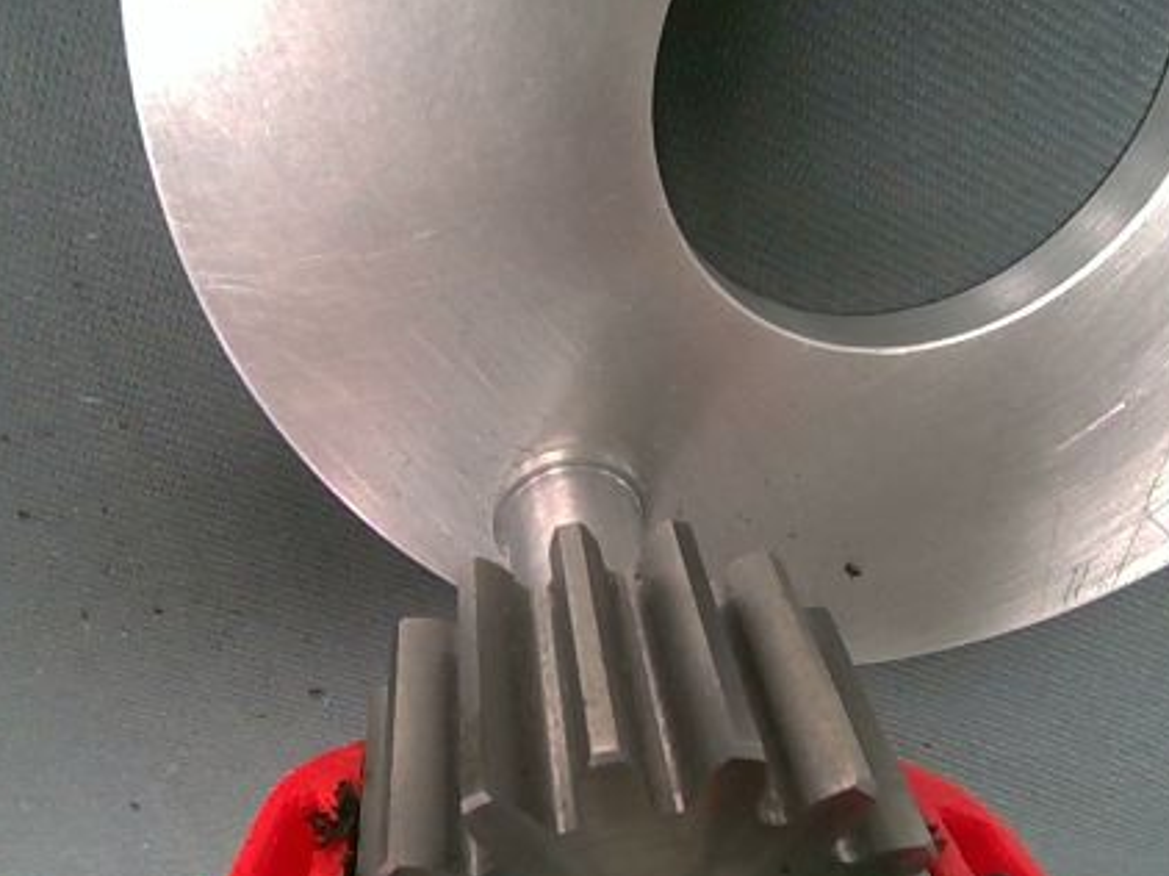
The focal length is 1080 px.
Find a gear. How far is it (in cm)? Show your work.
Location: (644, 849)
Edge pixels: (364, 812), (918, 812)
Apparent span = 918 - 364 = 554 px
True span ≈ 3.9 cm
Distance = focal length · true span / apparent span = 1080 · 3.9 / 554 = 7.6 cm
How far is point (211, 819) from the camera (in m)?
0.150
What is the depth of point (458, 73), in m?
0.088
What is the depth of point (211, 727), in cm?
13.9
